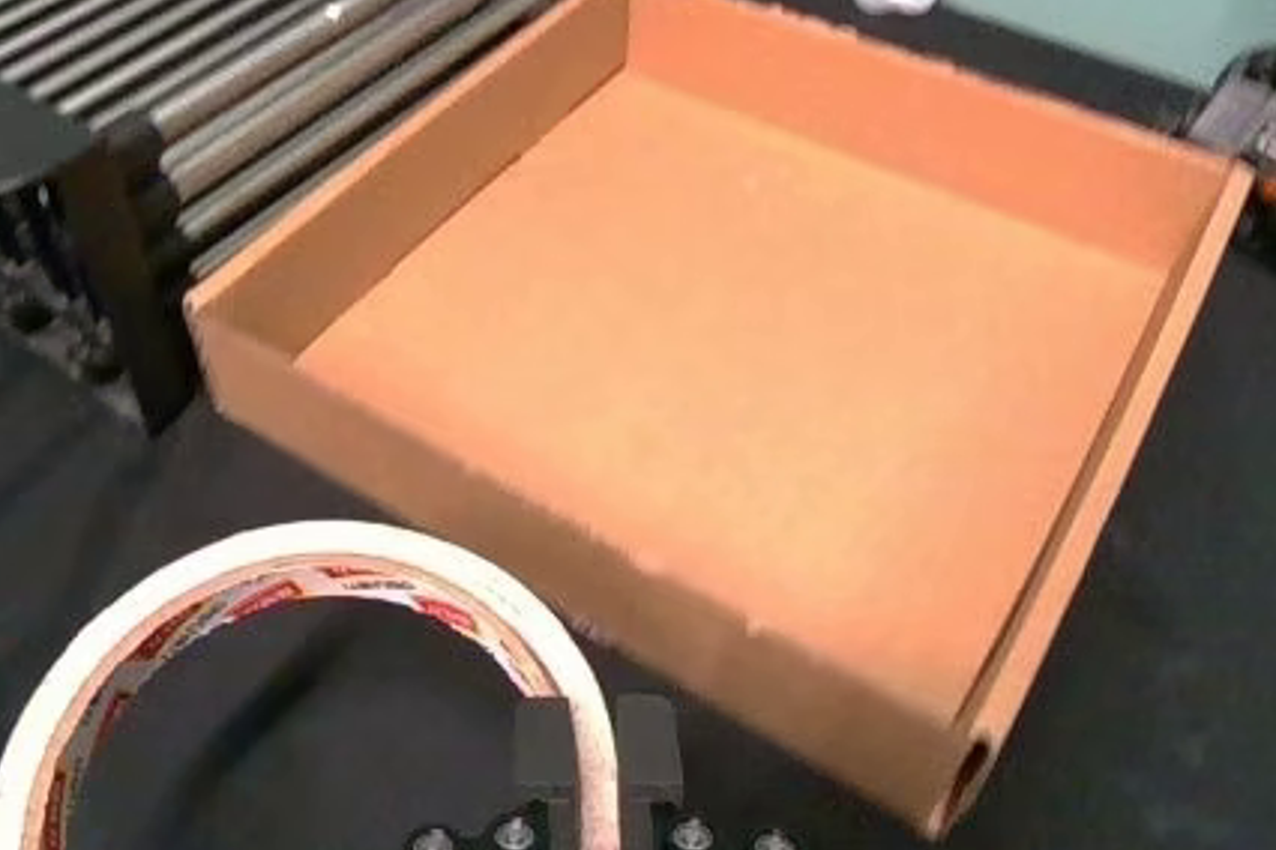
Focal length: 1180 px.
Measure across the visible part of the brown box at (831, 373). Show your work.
Real size ≈ 19.8 cm
Edges: (376, 146), (1104, 510)
Size in the image = √((1104 − 376)² + (510 − 146)²) = 814 px
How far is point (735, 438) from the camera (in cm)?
29.8
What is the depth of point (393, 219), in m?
0.331
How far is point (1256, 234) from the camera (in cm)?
34.1
